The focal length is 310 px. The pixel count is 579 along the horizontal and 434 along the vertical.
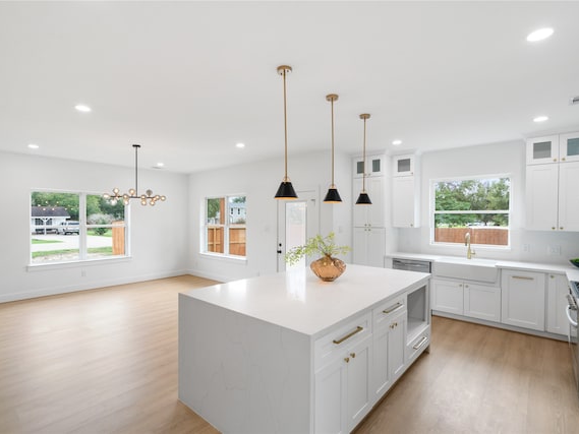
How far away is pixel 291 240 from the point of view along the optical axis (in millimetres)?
5676

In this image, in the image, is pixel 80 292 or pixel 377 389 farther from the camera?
pixel 80 292

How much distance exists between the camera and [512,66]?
2257 mm

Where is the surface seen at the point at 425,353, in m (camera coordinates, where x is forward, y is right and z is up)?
(3.38, 1.51, -1.51)

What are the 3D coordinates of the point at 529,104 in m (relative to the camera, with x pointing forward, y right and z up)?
(2.99, 2.36, 1.11)

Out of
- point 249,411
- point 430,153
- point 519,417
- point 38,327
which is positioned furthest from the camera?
point 430,153

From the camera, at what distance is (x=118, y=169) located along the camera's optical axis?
675 cm

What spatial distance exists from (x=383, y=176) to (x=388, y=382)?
11.1ft

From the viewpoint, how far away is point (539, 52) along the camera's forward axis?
2.06 m

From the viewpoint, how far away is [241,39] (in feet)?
6.37

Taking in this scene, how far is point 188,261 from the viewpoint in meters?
8.08

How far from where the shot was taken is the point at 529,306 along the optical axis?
12.7ft

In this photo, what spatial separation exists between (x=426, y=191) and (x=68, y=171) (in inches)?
268

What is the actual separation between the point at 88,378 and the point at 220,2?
3.30 metres

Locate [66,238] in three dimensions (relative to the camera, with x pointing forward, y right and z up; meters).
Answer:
(6.21, -4.51, -0.43)

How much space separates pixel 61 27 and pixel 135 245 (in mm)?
5945

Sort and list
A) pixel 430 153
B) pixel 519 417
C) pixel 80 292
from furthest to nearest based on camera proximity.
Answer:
pixel 80 292 → pixel 430 153 → pixel 519 417

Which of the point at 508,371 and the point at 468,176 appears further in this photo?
the point at 468,176

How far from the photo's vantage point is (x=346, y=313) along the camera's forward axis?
1.95m

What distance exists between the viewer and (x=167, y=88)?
107 inches

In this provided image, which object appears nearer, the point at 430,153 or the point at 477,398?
the point at 477,398

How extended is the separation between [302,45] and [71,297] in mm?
6193

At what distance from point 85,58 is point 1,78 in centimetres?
94
